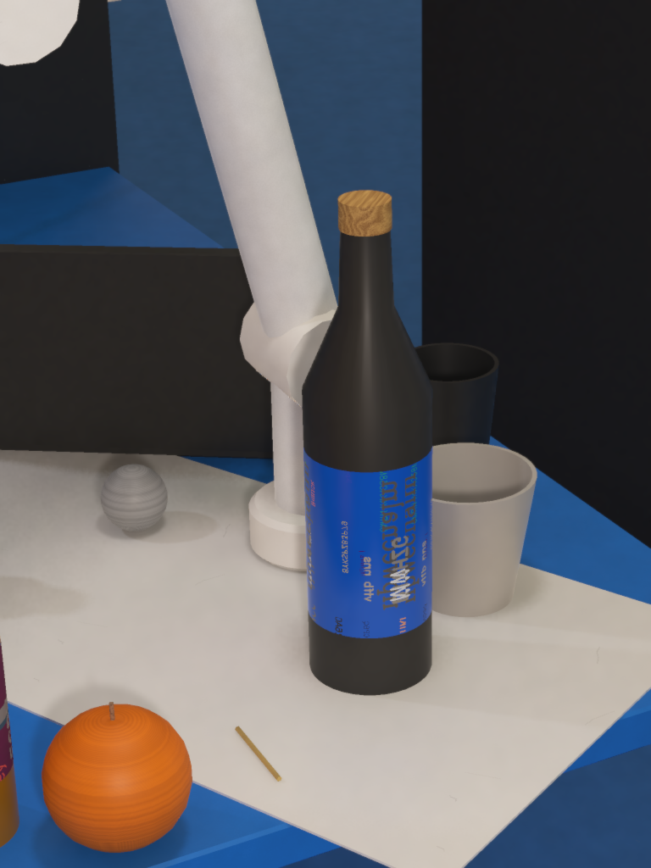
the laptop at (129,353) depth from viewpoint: 141 cm
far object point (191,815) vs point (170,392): point (170,392)
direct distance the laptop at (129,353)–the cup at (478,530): 33 cm
